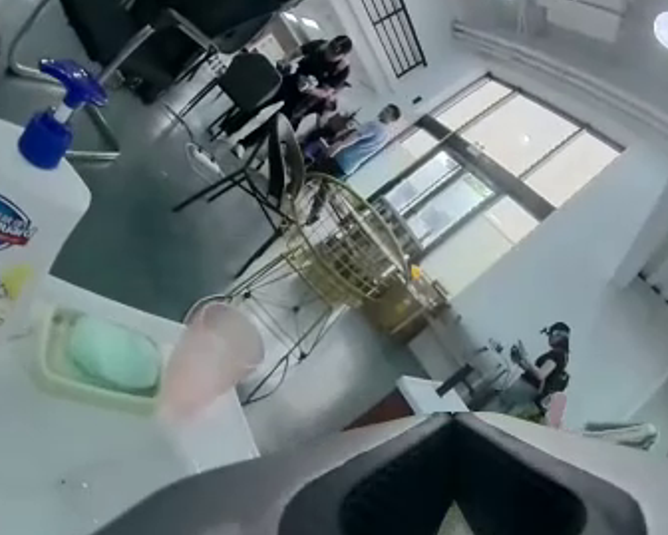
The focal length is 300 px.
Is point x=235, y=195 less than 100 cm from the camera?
No

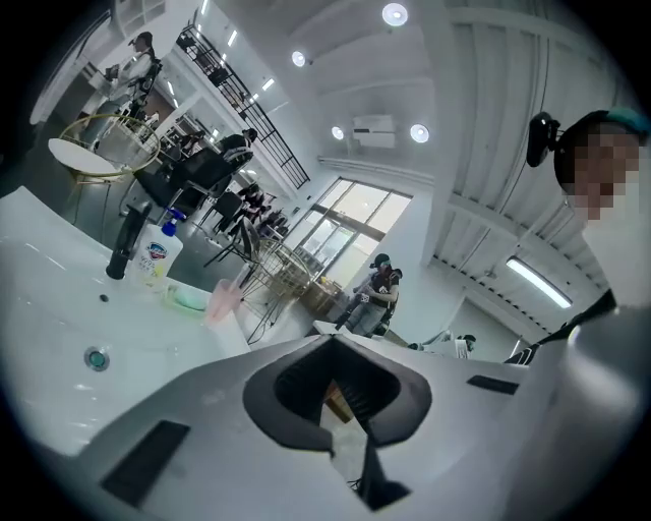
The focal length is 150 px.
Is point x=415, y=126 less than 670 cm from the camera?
Yes

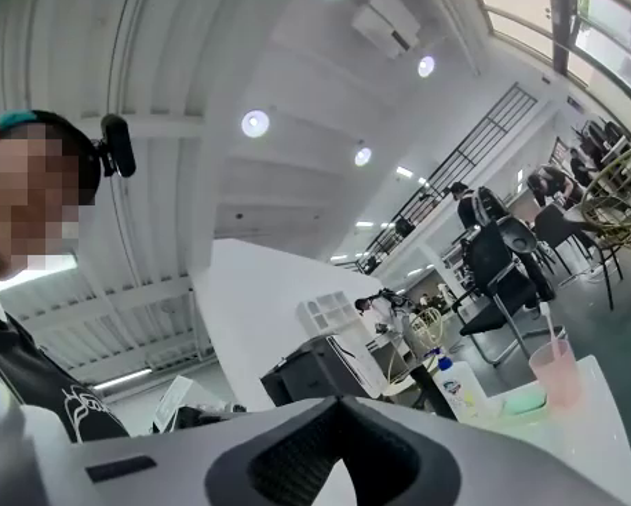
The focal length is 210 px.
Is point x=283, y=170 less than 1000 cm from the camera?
Yes

